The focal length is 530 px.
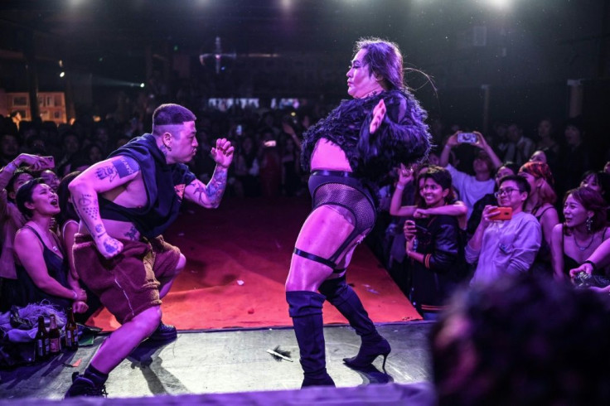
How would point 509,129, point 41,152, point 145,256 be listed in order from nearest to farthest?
point 145,256 → point 41,152 → point 509,129

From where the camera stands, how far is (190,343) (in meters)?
3.33

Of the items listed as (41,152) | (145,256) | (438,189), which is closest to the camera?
(145,256)

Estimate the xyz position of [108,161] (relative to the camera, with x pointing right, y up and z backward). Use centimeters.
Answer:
(-99, 21, -267)

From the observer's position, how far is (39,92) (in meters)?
15.5

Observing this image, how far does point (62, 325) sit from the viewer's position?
11.0 feet

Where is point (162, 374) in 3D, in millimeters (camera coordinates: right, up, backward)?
(-778, -941, -2902)

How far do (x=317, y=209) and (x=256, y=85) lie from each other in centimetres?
1774

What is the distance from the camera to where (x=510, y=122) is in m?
9.66

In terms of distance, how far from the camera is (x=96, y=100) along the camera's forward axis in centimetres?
1986

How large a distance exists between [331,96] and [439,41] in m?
6.69

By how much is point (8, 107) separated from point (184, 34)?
540 cm

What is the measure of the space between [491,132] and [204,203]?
7.75 m

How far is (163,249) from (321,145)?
1347 mm

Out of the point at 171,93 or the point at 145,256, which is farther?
the point at 171,93

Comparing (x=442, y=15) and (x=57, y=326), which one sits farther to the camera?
(x=442, y=15)

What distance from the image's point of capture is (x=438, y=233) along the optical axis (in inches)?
162

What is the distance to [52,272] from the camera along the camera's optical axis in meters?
3.84

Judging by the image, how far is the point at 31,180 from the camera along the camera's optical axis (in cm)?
386

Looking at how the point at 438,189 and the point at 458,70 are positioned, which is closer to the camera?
the point at 438,189

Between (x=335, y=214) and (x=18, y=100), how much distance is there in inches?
575

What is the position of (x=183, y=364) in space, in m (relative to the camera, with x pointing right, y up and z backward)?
(-0.69, -0.93, -3.03)

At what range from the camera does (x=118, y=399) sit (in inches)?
40.6
